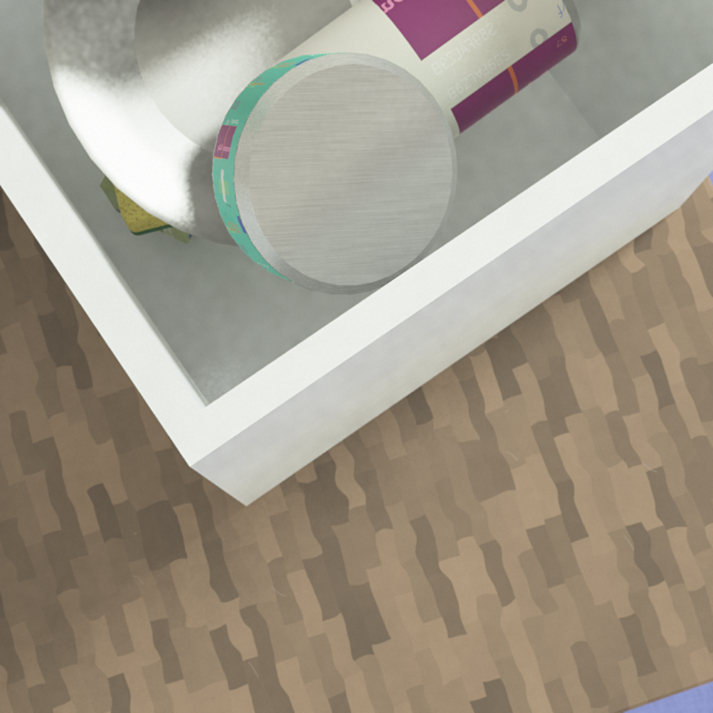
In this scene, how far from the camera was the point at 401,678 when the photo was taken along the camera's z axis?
595 millimetres

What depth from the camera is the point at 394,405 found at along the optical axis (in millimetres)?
617

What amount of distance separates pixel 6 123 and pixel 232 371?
0.749ft

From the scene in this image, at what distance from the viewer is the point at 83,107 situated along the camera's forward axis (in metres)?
0.507

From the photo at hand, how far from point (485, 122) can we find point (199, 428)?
0.997 ft

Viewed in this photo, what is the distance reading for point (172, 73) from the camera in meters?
0.532

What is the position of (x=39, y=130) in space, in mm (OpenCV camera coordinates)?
(-158, -113, 637)

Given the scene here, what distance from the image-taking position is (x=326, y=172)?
442 millimetres

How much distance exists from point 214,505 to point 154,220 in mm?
140

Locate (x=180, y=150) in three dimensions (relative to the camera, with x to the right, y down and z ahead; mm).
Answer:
(-73, -86, 530)

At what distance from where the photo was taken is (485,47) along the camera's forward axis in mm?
484

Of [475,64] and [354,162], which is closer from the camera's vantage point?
[354,162]

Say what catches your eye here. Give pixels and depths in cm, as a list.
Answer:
- can [335, 171]: 44.4 cm

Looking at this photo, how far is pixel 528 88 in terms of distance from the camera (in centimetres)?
64.2

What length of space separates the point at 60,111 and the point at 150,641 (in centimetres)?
26.5

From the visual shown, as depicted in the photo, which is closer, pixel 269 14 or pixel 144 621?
pixel 269 14

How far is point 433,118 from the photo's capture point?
45.4cm

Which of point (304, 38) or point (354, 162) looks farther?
point (304, 38)
